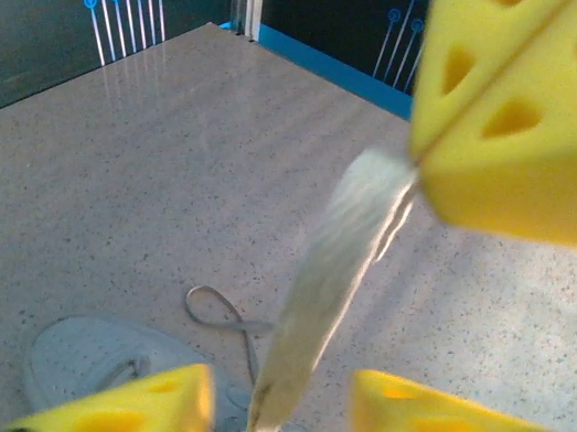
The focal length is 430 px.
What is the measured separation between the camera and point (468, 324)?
39.7 cm

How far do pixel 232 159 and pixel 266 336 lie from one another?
0.736ft

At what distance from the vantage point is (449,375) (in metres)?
0.36

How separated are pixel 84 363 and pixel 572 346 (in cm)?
41.5

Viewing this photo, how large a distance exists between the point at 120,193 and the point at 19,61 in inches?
8.50

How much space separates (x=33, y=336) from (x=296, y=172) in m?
0.31

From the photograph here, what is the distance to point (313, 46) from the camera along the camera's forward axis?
73.3 centimetres

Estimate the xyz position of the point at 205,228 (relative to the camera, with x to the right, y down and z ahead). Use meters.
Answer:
(-0.082, 0.013, 0.425)

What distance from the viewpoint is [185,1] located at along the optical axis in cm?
65.2

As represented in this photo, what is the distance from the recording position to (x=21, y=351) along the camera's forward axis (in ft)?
1.04

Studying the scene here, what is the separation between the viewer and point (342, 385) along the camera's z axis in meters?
0.34

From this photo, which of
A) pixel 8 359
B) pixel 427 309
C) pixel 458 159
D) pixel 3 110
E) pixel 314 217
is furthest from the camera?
pixel 3 110

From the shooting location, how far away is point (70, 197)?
1.391ft

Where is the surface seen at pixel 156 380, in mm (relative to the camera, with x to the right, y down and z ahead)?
(-26, 32, 80)

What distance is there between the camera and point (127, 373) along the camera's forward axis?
252mm

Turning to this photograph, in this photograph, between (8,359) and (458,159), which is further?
(8,359)

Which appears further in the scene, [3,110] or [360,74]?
[360,74]
